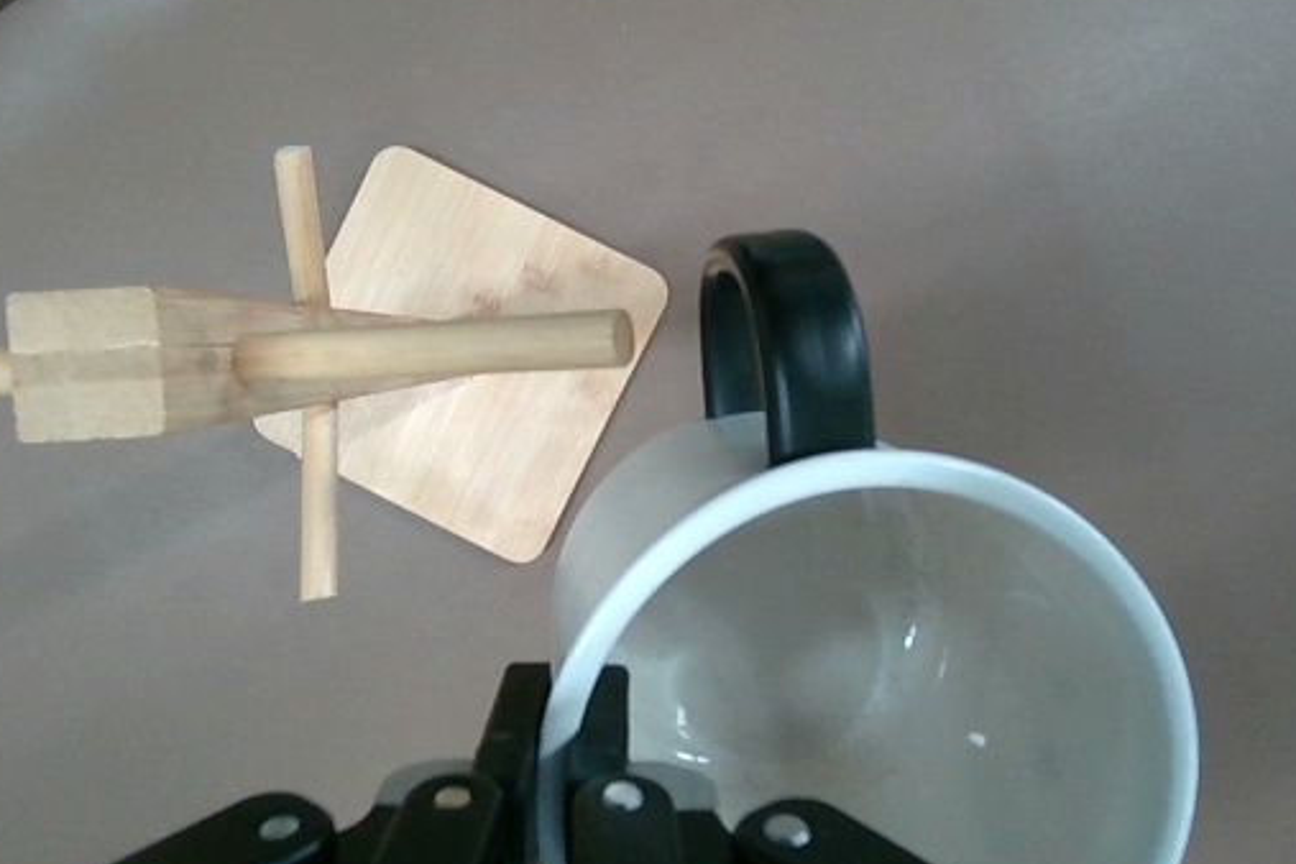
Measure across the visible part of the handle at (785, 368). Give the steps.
Actual size ≈ 3.6 cm
Edge pixels: (773, 234), (794, 458)
Apparent size = √((794 - 773)² + (458 - 234)²) = 225 px
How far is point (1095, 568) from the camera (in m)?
0.14
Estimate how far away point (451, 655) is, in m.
0.51
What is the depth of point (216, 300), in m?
0.19
